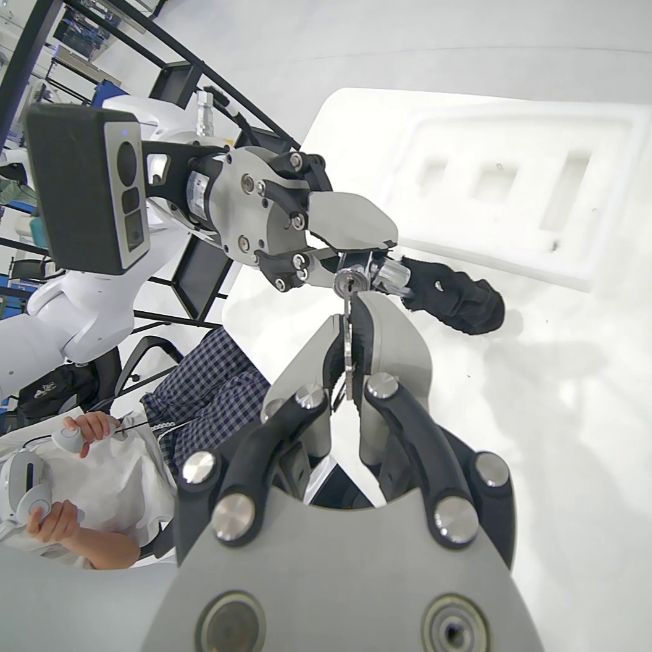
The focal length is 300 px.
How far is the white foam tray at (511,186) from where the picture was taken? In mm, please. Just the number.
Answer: 357
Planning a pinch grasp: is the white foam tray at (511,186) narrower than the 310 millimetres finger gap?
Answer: Yes
